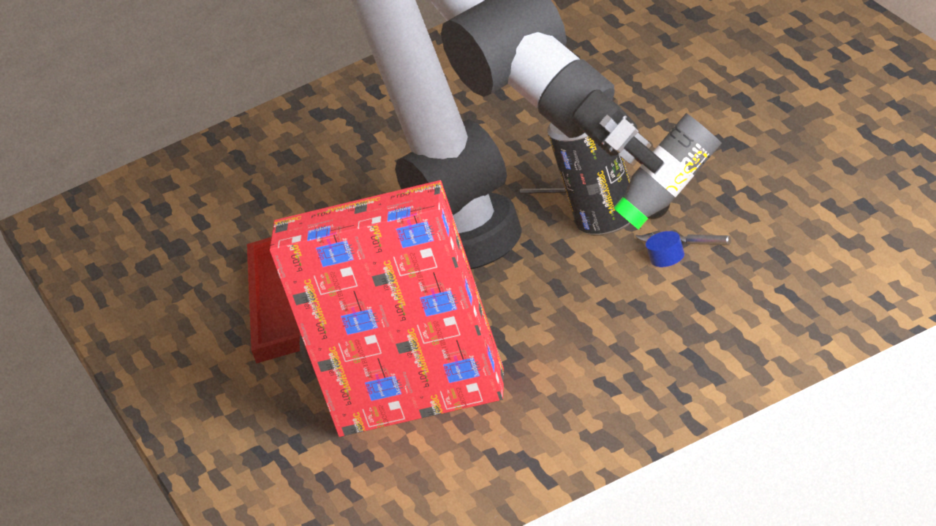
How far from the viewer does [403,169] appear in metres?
3.145

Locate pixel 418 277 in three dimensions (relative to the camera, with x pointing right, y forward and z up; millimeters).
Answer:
(-46, 2868, -13)

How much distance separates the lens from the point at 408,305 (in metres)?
2.884

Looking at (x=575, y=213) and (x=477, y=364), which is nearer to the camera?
(x=477, y=364)

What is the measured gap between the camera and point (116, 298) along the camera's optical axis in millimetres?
3324

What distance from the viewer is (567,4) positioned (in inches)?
142.54

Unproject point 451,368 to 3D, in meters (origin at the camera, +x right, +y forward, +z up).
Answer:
(-0.016, 2.920, -0.100)

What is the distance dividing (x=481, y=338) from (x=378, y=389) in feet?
0.374

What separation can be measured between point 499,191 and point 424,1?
2162mm

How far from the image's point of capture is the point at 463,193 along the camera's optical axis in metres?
3.128

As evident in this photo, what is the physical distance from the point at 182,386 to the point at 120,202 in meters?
0.446

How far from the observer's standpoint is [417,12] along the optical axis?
121.09 inches

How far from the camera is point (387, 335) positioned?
9.520 feet

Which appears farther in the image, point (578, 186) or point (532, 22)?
point (578, 186)

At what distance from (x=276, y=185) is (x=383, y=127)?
0.474 feet

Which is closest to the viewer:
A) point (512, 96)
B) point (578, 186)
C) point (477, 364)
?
point (477, 364)

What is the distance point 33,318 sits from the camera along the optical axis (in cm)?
483.0
